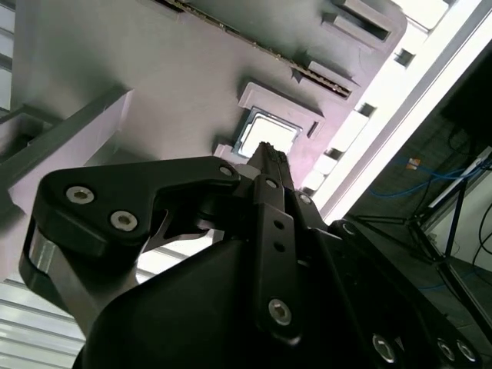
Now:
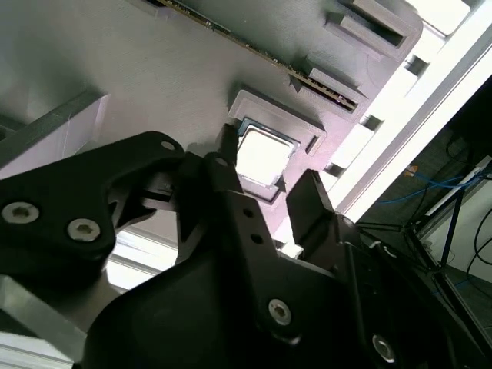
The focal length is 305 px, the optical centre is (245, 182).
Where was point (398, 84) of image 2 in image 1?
[388, 74]
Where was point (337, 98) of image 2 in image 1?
[333, 86]
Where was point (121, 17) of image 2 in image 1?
[145, 22]
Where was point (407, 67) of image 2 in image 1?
[396, 59]
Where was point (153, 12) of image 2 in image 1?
[174, 17]
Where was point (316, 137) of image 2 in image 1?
[316, 122]
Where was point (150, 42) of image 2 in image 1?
[169, 43]
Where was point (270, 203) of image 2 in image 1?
hidden
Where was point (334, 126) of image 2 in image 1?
[332, 112]
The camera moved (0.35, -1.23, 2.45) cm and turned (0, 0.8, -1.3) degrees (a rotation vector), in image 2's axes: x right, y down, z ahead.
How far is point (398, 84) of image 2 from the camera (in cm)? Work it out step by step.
In image 1: (388, 74)
Lens distortion: small
Corrected for the turn = (388, 74) rotated by (0, -0.8, 1.3) degrees = (385, 78)
Disparity in x = 385 - 398 = -13 px
Pixels from centre = 385 - 245 = 140 px
Depth = (focal length * move right - pixels from centre * move ahead) / disparity = (305 * 0.35 - 140 * 2.45) / (-13) = (106.75 - 343) / (-13) = -236.25 / (-13) = 18.2 cm
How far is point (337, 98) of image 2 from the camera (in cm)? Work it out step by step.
In image 1: (333, 86)
Lens distortion: small
Corrected for the turn = (333, 86) rotated by (0, -0.8, 1.3) degrees = (331, 88)
Disparity in y = 88 - 98 = -10 px
Pixels from centre = 88 - 182 = -94 px
Depth = (focal length * move down - pixels from centre * move ahead) / disparity = (305 * (-1.23) - (-94) * 2.45) / (-10) = (-375.15 - (-230.3)) / (-10) = -144.85 / (-10) = 14.5 cm
